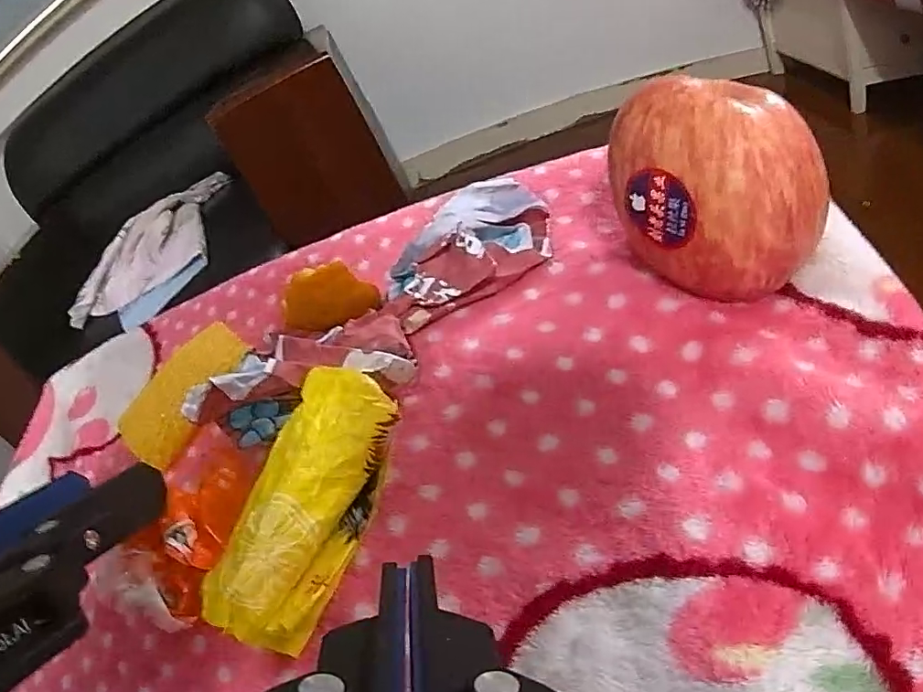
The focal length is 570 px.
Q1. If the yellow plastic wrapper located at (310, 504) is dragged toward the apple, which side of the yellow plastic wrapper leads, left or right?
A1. Right.

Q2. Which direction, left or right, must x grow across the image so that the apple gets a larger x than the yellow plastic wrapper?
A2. Right.

